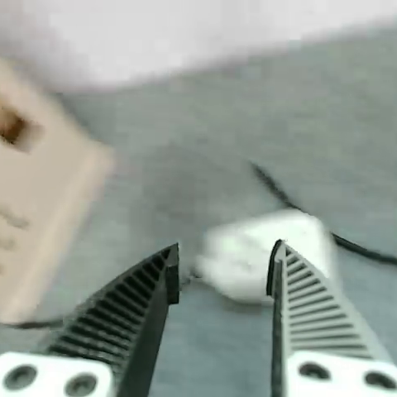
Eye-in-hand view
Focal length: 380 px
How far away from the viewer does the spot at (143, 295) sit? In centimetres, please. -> About 10.9cm from the camera.
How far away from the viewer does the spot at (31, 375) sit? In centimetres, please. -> About 7.4cm from the camera.
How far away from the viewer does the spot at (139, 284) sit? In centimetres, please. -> About 11.0cm from the camera.
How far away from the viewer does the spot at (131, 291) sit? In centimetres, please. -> About 10.6cm from the camera.
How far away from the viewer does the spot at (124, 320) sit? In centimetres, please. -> About 9.4cm from the camera.
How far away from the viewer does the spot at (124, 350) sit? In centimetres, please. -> About 8.5cm from the camera.
